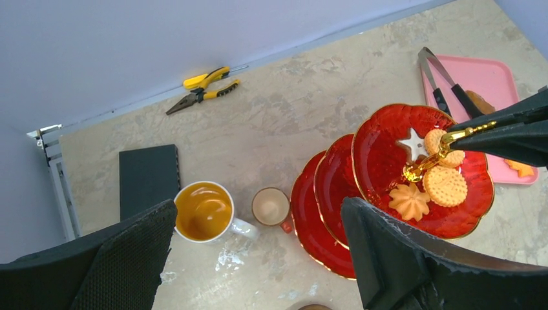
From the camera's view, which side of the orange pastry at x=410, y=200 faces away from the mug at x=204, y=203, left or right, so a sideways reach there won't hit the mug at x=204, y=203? Right.
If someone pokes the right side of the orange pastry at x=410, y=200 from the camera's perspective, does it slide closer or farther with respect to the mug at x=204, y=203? Closer.
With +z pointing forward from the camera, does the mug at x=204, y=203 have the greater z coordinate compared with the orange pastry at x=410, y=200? Yes.
